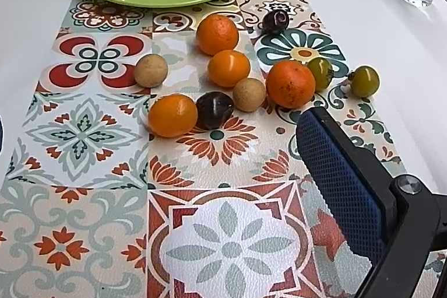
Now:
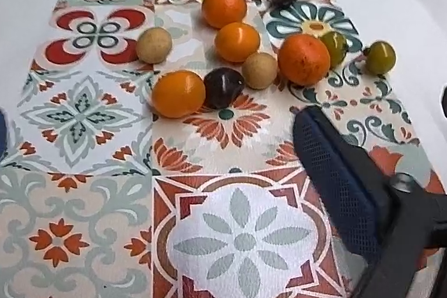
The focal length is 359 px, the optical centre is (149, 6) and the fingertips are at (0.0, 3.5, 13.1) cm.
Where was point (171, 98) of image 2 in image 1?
[165, 119]
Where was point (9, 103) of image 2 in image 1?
[16, 122]
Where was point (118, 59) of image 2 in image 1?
[117, 83]
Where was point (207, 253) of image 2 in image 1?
[197, 259]
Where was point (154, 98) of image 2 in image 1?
[150, 119]
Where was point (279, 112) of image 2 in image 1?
[266, 132]
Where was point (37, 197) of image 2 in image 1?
[41, 208]
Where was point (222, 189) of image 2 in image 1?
[211, 202]
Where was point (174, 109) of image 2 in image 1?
[168, 129]
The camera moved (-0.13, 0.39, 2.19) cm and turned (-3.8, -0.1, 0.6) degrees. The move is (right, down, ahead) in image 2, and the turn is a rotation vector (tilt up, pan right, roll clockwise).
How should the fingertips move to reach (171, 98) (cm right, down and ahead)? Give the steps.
Same point in image 1: (165, 119)
Lens distortion: small
Without the rotation = (165, 119) rotated by (3.8, 0.1, -0.6) degrees = (166, 93)
Parallax in x = 166 - 171 = -5 px, too small to triangulate
Depth: about 22.1 cm
Right of the camera = (x - centre x) * depth / focal length = (171 - 149) * 22.1 / 359 = 1.4 cm
Down from the camera = (y - centre y) * depth / focal length = (98 - 6) * 22.1 / 359 = 5.7 cm
From the fingertips = (right, down, depth) - fingertips = (1.4, 5.7, 22.1) - (0.0, 3.5, 13.1) = (1.4, 2.2, 9.0) cm
Would the fingertips close on that exact spot? no
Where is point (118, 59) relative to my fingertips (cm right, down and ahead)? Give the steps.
Same point in image 1: (117, 83)
Lens distortion: small
Without the rotation = (117, 83) rotated by (3.8, 0.1, -0.6) degrees = (119, 59)
Parallax in x = 119 - 118 = 1 px, too small to triangulate
Depth: about 28.4 cm
Right of the camera = (x - centre x) * depth / focal length = (118 - 149) * 28.4 / 359 = -2.5 cm
Down from the camera = (y - centre y) * depth / focal length = (59 - 6) * 28.4 / 359 = 4.2 cm
From the fingertips = (right, down, depth) - fingertips = (-2.5, 4.2, 28.4) - (0.0, 3.5, 13.1) = (-2.5, 0.7, 15.3) cm
Would the fingertips close on that exact spot? no
